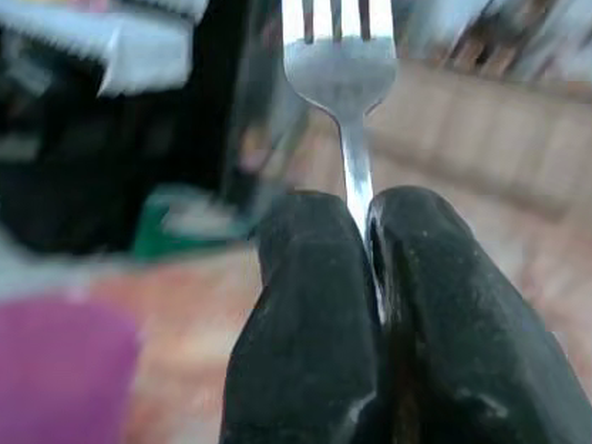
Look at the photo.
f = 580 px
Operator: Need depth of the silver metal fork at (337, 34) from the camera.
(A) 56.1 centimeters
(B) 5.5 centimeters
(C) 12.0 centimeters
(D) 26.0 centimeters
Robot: C
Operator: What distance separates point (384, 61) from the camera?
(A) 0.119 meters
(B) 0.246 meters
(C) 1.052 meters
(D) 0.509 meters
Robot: A
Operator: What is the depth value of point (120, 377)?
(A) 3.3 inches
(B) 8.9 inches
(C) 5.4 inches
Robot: B
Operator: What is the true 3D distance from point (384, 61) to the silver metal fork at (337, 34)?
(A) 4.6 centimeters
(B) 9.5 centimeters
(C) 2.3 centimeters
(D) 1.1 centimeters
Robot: D
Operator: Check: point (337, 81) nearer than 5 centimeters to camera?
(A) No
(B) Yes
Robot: A
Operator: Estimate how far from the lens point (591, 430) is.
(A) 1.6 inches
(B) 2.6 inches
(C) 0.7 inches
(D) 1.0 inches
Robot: B
